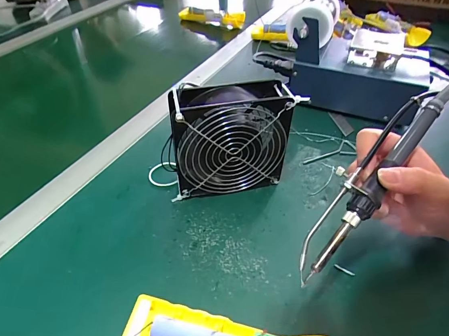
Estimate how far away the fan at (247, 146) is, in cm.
34.6
